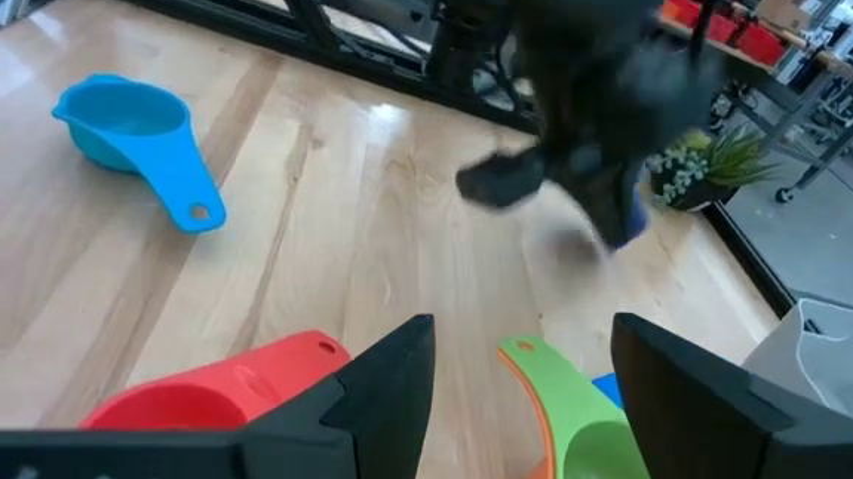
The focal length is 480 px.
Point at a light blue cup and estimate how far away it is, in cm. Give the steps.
Position in the image: (125, 116)
Edges: (77, 85), (218, 193)
Span in the image = √((218 - 77)² + (193 - 85)²) = 178 px
Physical span ≈ 11.2 cm
Depth = focal length · physical span / span in the image = 480 · 11.2 / 178 = 30.2 cm
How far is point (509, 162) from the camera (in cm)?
26.5
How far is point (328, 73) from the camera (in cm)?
50.5
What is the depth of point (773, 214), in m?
3.19
